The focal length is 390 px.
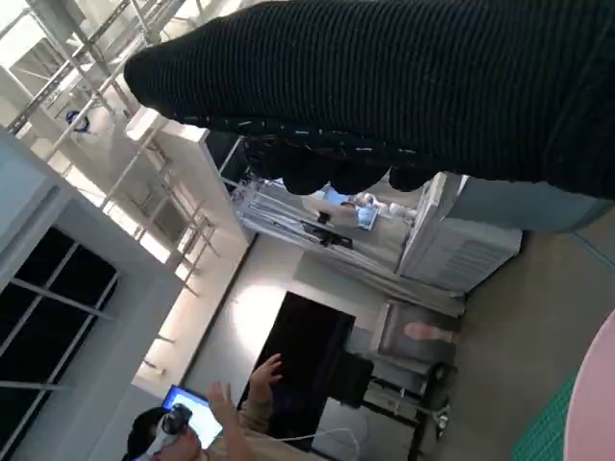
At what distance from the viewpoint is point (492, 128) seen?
6.6cm

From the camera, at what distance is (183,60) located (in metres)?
0.084

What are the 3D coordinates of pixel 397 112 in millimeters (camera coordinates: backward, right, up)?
(-71, 17, 22)

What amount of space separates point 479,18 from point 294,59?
0.033m

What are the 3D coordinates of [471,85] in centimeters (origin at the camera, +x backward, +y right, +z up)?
(-6.5, 2.8, 2.4)

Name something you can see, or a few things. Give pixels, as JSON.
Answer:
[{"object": "person", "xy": [231, 418]}]

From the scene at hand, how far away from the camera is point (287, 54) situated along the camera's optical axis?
75 mm

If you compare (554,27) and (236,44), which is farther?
(236,44)

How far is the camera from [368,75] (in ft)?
0.234

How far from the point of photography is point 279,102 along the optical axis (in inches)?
3.09

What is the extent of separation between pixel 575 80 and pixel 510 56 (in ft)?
0.033

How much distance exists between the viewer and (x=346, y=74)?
0.072 meters

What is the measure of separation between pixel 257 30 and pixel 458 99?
0.139 ft

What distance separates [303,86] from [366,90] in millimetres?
13

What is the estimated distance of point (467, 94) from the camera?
0.216ft

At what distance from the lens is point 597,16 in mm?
55
